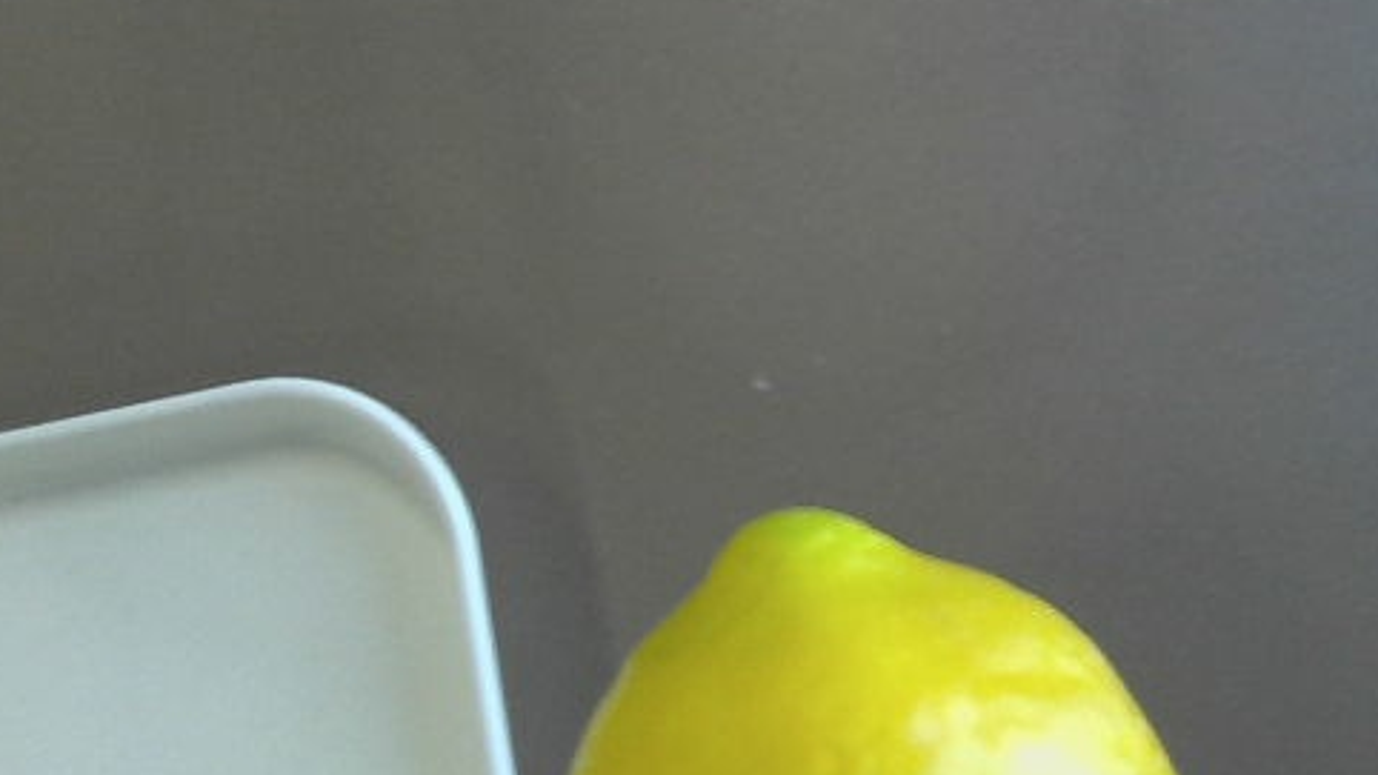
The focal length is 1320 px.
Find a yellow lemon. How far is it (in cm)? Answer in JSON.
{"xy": [861, 742], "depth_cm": 12.1}
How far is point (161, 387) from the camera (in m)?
0.236
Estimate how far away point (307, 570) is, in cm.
22.5
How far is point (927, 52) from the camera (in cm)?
23.8
